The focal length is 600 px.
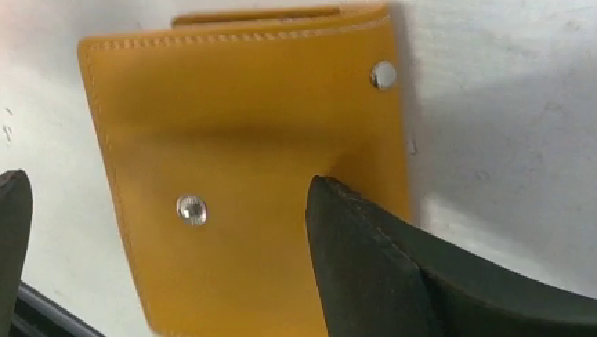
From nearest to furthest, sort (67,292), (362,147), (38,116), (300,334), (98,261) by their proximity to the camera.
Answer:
(362,147)
(300,334)
(38,116)
(98,261)
(67,292)

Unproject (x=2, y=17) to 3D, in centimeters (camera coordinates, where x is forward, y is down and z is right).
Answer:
(24.4, -6.7, -13.1)

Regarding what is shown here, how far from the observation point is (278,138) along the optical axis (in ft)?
0.504

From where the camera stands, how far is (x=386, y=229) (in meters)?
0.109

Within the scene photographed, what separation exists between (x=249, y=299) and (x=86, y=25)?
0.116m

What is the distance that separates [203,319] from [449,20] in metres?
0.113

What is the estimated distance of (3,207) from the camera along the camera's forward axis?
116 mm

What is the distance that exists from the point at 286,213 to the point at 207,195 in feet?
0.074

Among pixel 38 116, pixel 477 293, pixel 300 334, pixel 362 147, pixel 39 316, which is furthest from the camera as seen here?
pixel 39 316

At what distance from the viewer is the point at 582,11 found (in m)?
0.125

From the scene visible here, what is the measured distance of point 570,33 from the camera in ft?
0.419

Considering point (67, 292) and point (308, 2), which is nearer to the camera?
point (308, 2)

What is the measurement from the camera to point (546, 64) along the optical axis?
0.133m

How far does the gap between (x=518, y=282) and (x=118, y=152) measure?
0.116 metres

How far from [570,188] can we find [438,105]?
0.105 feet

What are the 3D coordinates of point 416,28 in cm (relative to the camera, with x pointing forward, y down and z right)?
(14.4, -3.3, 2.7)

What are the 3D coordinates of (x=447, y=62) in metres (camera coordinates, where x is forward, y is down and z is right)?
(0.144, -0.024, 0.033)

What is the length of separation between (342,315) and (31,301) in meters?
0.298

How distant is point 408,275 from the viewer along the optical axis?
3.64 inches

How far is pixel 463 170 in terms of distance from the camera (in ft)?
0.507

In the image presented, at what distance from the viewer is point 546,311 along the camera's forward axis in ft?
0.236

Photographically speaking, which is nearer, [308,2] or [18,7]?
[308,2]

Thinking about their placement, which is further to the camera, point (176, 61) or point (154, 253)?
point (154, 253)
